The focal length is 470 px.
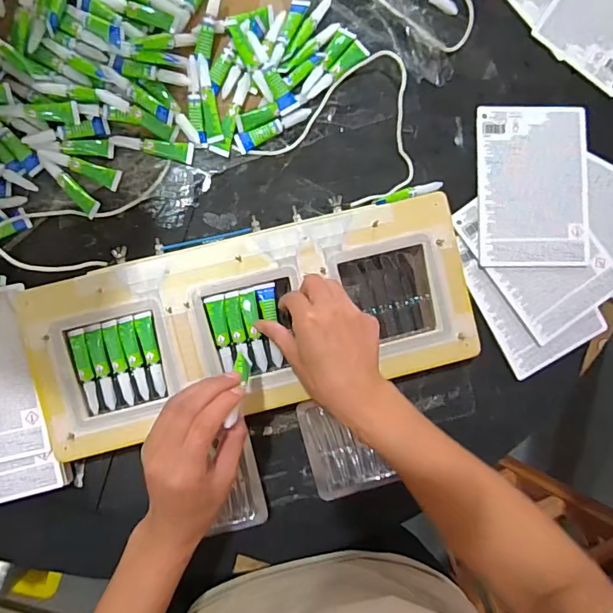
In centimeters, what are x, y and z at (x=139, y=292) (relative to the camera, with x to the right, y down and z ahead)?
(-15.9, -1.3, 43.7)

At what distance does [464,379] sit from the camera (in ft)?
1.72

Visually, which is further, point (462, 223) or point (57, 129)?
point (462, 223)

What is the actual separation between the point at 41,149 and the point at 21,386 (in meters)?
0.23

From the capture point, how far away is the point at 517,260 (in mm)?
520

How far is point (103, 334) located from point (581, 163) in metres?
0.52

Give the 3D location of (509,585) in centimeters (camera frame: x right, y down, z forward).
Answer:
(15.1, 20.9, 36.1)

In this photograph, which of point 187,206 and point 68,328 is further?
point 187,206

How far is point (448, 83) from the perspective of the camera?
0.52 metres

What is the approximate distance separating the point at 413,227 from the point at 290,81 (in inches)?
7.51

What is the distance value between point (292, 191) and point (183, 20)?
0.19 meters

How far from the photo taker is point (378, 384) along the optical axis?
1.303ft

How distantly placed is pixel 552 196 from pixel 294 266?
0.942 ft

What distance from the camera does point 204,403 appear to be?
332mm

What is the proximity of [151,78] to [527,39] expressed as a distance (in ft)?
1.30

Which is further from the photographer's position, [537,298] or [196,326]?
[537,298]

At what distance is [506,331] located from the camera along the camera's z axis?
0.53 m

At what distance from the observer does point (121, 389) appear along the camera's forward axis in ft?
1.43

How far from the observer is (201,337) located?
1.458ft

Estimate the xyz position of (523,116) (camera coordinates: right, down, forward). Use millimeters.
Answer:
(226, -199, 530)

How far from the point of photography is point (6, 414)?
1.399ft
